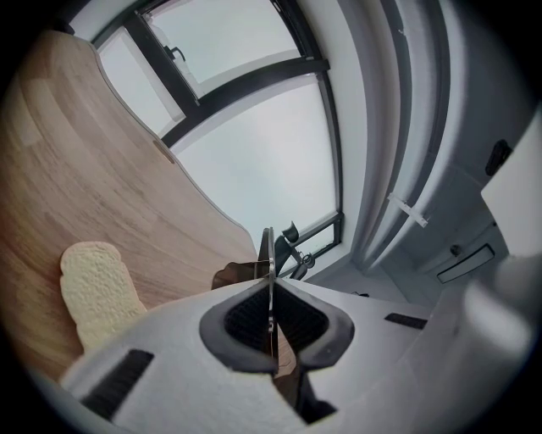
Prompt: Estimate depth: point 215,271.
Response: approximately 0.342 meters

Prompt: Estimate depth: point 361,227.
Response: approximately 1.594 meters

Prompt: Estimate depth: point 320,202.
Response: approximately 1.466 meters

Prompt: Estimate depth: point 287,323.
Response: approximately 0.079 meters

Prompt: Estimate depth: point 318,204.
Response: approximately 1.484 meters

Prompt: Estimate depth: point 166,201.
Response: approximately 0.293 meters

